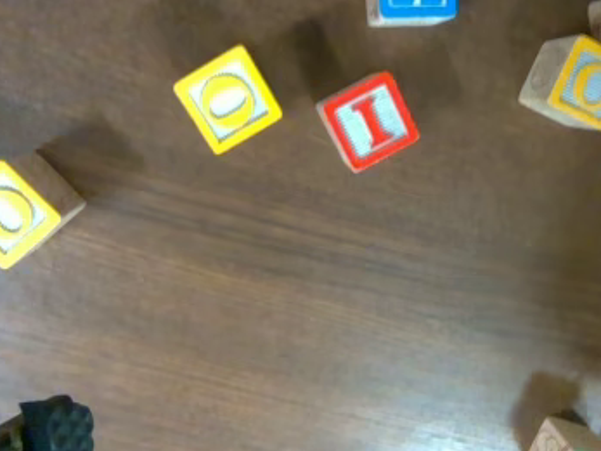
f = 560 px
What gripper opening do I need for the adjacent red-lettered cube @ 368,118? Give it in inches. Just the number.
1.2
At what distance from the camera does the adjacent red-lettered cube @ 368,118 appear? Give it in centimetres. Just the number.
22.0
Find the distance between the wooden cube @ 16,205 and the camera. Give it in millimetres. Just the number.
208
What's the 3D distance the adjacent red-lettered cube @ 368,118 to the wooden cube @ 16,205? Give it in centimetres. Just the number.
13.6
